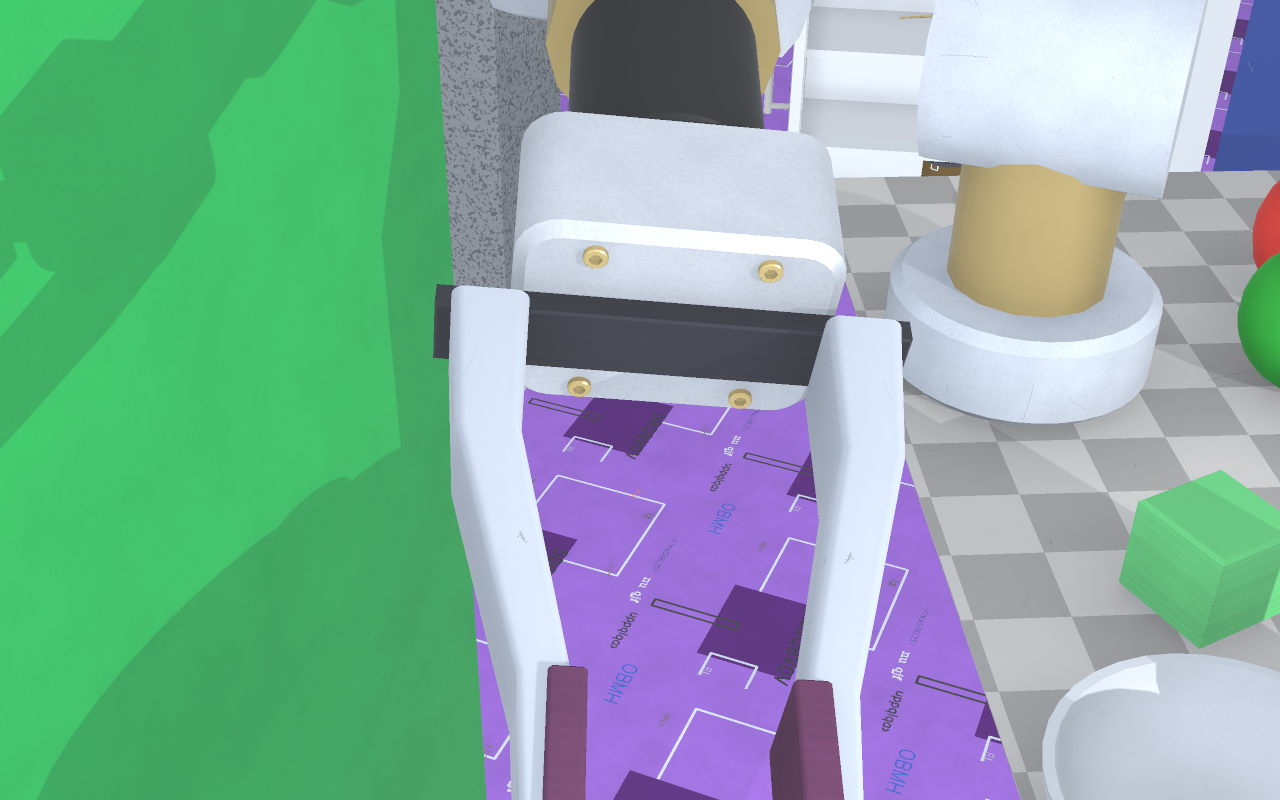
- the point at (217, 200) camera distance: 0.539 m
- the point at (650, 457) range from camera: 2.053 m
- range to the cube at (1206, 558): 0.441 m
- the point at (1164, 674) range from camera: 0.414 m
- the point at (442, 349) or the point at (1255, 513) in front: the point at (442, 349)
- the point at (1165, 117) camera depth: 0.479 m
